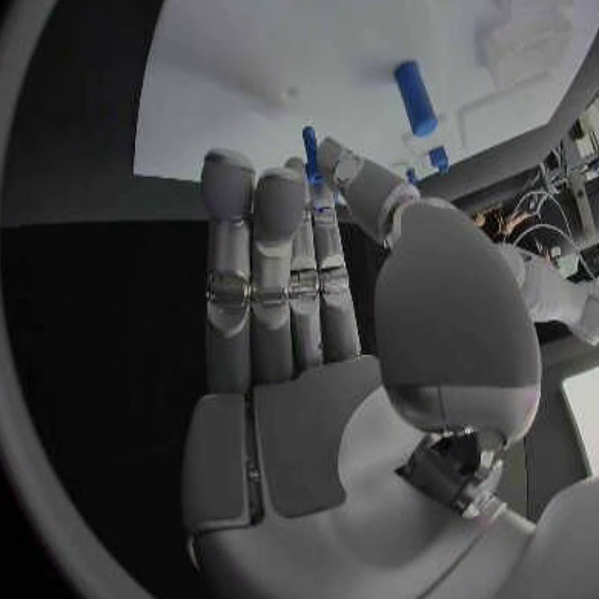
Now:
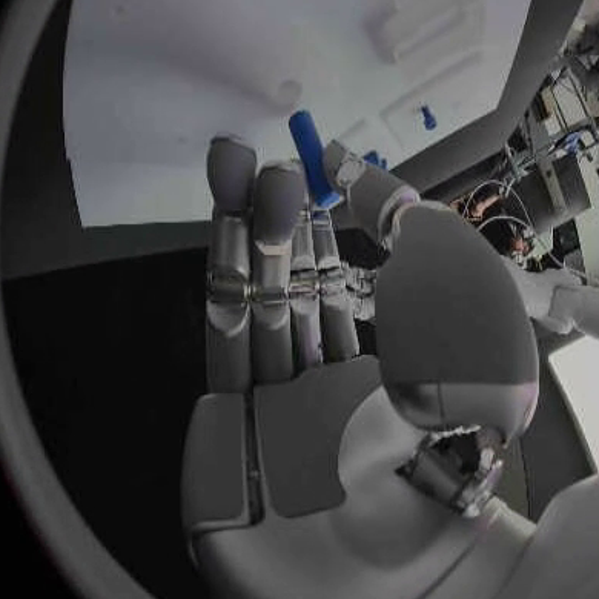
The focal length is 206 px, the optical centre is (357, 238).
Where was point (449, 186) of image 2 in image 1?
[480, 195]
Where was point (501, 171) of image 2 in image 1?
[532, 187]
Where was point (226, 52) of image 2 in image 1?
[371, 11]
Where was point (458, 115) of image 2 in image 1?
[517, 125]
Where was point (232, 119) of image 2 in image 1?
[345, 80]
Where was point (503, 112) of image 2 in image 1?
[551, 127]
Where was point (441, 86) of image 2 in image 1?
[513, 96]
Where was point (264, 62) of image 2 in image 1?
[397, 34]
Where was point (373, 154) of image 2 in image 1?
[442, 148]
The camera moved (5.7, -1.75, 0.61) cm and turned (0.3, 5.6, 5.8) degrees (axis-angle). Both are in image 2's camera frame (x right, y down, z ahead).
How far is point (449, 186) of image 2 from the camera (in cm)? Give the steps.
In image 1: (480, 195)
Lens distortion: too large to triangulate
Depth ≈ 134.7 cm
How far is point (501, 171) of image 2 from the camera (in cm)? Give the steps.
In image 1: (532, 187)
Lens distortion: too large to triangulate
Depth ≈ 122.9 cm
